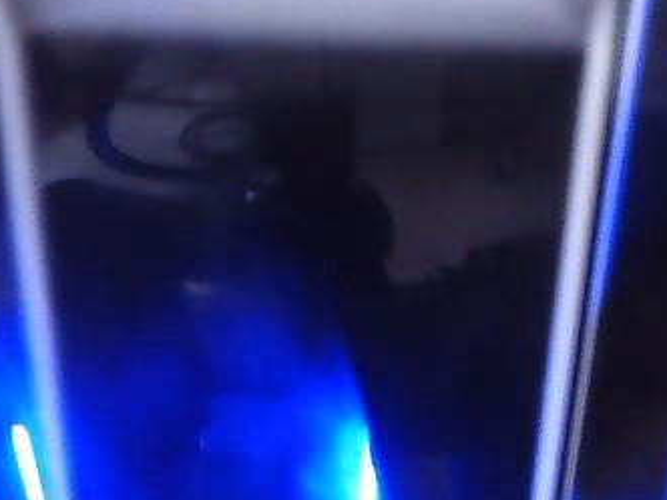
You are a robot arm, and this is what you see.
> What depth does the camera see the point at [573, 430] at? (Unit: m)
0.102 metres
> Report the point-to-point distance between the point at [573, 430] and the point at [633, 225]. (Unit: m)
0.025 metres
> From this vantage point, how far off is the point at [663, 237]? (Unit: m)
0.091 metres
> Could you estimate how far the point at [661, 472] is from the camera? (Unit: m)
0.103 metres
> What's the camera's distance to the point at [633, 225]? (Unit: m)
0.091 metres
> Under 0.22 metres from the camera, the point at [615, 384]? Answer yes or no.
yes
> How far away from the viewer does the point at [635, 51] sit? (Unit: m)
0.084 metres
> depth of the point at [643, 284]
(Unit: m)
0.093 metres
